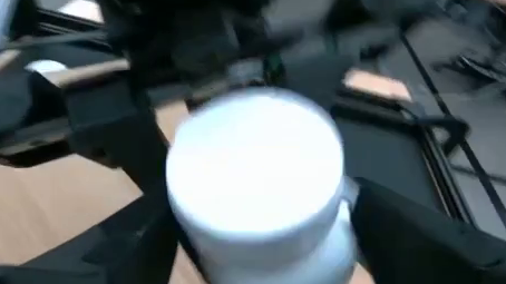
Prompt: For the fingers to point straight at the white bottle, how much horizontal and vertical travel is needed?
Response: Just 0.5 centimetres to the left and 1.7 centimetres up.

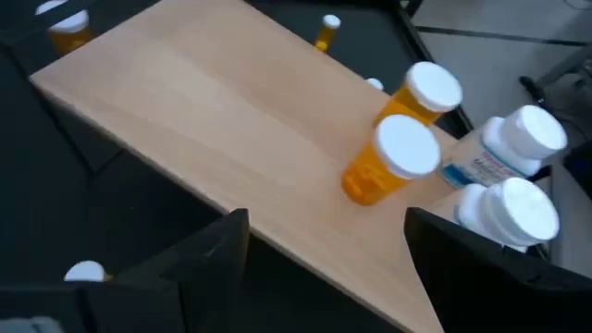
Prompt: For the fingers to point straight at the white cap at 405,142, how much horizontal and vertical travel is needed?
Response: Just 5.9 centimetres to the right and 0.3 centimetres up.

